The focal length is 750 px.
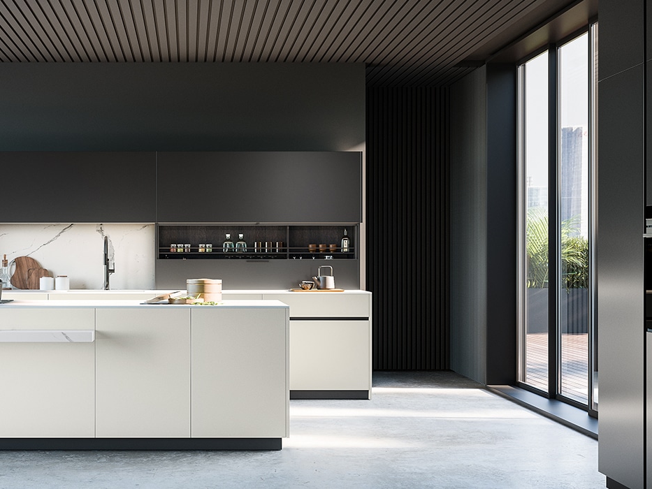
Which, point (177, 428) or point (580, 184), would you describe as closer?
point (177, 428)

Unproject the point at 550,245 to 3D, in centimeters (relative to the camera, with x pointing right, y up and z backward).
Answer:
(183, -1, -644)

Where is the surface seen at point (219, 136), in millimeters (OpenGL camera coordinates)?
(-1017, 1026, -7063)

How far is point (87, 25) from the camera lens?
5737 millimetres

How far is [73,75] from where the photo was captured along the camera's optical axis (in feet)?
22.5

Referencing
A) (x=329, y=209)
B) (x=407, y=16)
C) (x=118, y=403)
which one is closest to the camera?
(x=118, y=403)

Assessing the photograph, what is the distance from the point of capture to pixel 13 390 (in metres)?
4.45

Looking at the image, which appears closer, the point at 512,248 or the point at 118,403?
the point at 118,403

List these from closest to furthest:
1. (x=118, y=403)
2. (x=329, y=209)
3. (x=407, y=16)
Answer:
(x=118, y=403) < (x=407, y=16) < (x=329, y=209)

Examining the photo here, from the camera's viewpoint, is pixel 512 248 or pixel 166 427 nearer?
pixel 166 427

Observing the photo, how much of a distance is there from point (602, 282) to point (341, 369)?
2.96m

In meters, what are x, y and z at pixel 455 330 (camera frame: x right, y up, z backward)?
(1.35, -0.91, -8.12)

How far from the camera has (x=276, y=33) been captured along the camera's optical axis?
6111mm

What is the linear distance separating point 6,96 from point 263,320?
3.86 m

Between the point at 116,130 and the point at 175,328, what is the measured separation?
3.03 metres

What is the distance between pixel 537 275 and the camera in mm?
6693

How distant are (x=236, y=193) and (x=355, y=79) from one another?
159 centimetres

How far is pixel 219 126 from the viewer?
705 cm

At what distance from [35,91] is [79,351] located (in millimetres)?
3372

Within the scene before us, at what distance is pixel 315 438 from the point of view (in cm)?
509

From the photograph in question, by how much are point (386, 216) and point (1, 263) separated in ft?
13.1

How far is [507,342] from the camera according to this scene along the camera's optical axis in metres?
7.20

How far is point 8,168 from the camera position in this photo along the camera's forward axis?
654 centimetres
